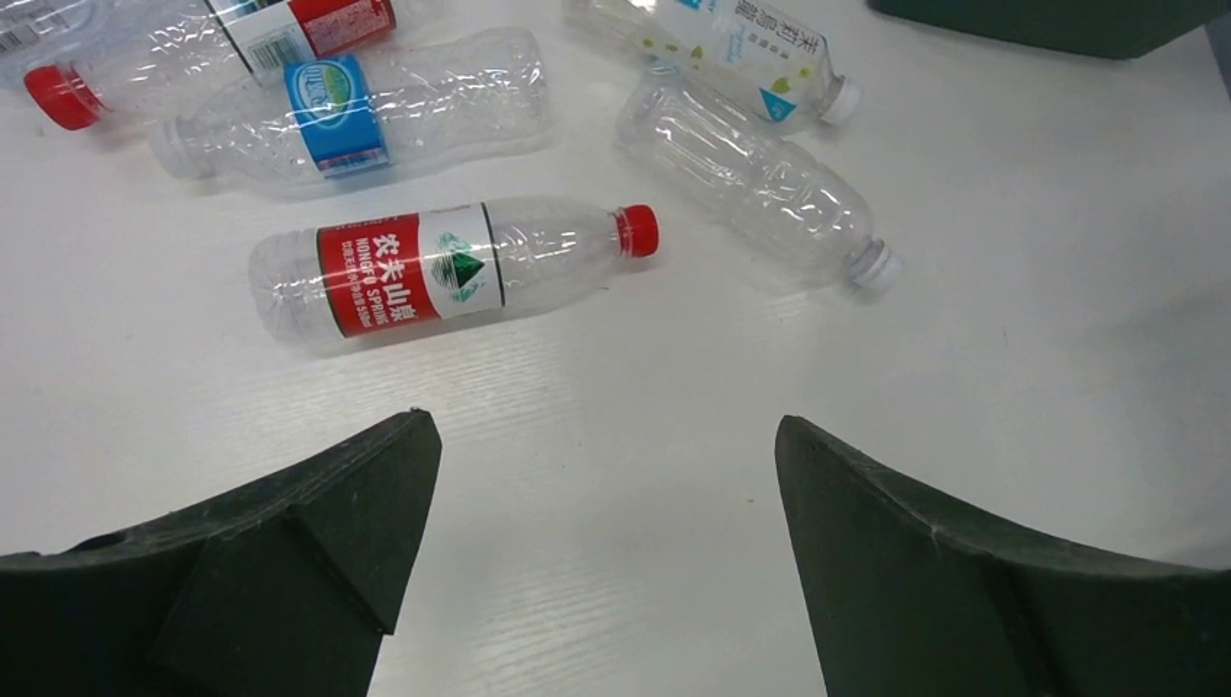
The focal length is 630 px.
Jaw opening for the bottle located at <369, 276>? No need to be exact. approximately 58 mm
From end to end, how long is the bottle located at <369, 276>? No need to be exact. approximately 226 mm
